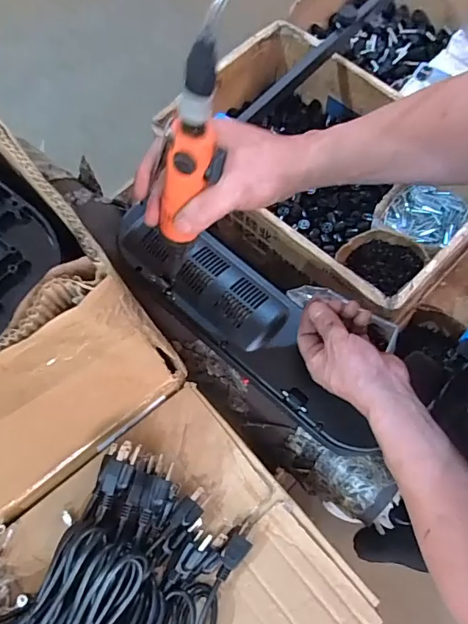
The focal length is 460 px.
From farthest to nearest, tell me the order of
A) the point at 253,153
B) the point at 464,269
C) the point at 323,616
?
the point at 464,269 → the point at 323,616 → the point at 253,153

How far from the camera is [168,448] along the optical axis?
0.532 meters

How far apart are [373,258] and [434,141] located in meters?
0.429

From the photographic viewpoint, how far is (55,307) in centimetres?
30.7

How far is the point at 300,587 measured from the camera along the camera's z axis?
0.470m

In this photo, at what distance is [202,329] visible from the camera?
1.979 feet

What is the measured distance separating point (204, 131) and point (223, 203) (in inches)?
2.38

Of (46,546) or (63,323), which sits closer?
(63,323)

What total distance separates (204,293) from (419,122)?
32.3 centimetres

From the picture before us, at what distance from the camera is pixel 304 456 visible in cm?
58.6

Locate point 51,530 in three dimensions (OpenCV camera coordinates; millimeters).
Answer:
(-208, 250, 503)

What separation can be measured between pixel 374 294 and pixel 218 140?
0.356 meters

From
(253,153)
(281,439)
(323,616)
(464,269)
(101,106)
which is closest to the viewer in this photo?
(253,153)

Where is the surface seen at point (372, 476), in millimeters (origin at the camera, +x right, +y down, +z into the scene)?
(175, 210, 556)

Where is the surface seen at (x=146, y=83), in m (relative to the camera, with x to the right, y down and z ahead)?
(-0.326, -0.848, 1.851)

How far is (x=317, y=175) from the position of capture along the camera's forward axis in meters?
0.428

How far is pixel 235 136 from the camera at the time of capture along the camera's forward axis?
0.419 m

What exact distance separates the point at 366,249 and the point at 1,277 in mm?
655

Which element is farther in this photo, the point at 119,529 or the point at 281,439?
the point at 281,439

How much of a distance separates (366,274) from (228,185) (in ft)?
1.605

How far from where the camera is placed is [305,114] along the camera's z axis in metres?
0.979

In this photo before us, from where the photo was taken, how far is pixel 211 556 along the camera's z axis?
1.599ft

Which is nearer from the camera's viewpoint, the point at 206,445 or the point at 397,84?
the point at 206,445
